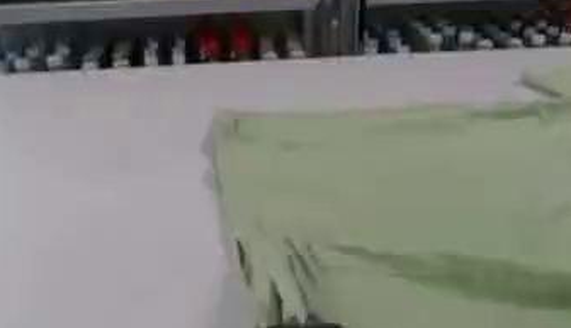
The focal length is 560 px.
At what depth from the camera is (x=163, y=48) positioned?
143.7 centimetres

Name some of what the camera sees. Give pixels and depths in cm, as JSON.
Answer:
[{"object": "fabric", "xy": [539, 196], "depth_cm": 39.8}]

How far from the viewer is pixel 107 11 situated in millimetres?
1254

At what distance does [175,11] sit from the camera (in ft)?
4.230

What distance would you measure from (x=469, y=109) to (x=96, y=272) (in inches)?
14.23

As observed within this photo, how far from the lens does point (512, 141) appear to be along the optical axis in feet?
1.552

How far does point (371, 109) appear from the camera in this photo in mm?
519

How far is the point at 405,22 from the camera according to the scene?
5.122 feet

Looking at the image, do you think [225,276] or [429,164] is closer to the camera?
[225,276]

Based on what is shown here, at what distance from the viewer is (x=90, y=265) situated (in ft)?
1.086

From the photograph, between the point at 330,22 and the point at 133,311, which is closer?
the point at 133,311

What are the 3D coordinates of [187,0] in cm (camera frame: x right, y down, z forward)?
(-22.0, -36.3, 126.7)

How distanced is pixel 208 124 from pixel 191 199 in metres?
0.125

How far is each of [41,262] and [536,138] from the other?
39.6 centimetres

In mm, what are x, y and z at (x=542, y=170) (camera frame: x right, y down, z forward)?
(196, 6, 434)

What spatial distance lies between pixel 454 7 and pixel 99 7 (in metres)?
0.970

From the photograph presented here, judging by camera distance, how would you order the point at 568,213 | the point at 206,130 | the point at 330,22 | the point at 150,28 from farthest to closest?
the point at 150,28 → the point at 330,22 → the point at 206,130 → the point at 568,213

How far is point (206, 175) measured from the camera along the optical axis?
0.428 meters
